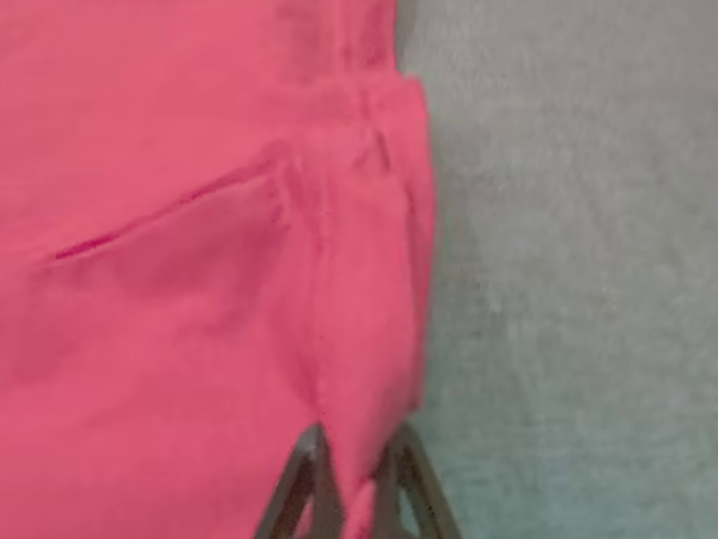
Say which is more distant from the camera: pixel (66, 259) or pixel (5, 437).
pixel (66, 259)
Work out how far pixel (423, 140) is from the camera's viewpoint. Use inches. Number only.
6.6
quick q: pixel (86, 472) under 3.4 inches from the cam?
No.
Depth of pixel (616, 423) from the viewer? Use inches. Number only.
5.4
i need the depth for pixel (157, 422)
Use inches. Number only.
4.8
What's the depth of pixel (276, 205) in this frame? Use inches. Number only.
5.7
